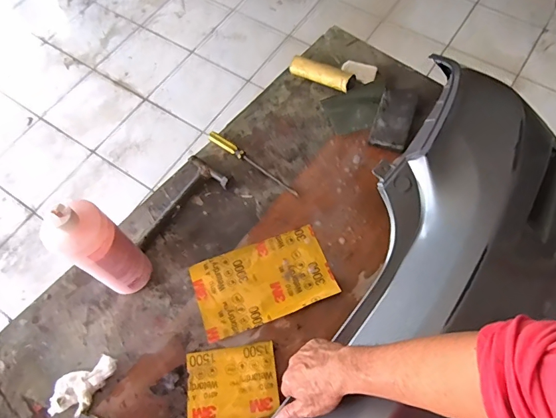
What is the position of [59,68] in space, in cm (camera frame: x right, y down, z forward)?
(-91.9, -58.8, 171.3)

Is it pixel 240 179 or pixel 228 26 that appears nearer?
pixel 240 179

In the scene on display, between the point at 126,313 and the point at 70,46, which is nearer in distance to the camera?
the point at 126,313

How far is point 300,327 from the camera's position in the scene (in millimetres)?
667

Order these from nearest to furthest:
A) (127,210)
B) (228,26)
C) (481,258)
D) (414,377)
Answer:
(414,377)
(481,258)
(127,210)
(228,26)

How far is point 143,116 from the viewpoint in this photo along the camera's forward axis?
5.222 ft

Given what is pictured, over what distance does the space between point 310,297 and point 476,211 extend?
29.3 centimetres

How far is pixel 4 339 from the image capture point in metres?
0.68

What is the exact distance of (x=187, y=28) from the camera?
1.76m

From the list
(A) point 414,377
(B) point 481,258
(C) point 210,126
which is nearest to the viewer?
(A) point 414,377

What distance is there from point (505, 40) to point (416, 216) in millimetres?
1356

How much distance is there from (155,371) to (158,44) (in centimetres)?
149.0

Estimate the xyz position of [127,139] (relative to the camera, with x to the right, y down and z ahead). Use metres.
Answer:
(-0.577, -0.266, 1.560)

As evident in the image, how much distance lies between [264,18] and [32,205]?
3.917 feet

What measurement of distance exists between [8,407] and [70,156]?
3.503 feet

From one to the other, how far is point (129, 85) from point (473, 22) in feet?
4.67

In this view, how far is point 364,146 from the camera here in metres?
0.80

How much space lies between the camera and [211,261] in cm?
71.5

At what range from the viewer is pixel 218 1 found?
5.969 feet

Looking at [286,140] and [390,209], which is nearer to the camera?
[390,209]

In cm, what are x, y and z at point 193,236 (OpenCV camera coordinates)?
(-15.6, 5.1, 75.4)

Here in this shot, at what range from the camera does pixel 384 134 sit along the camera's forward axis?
2.569 feet

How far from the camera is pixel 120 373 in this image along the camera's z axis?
650 mm
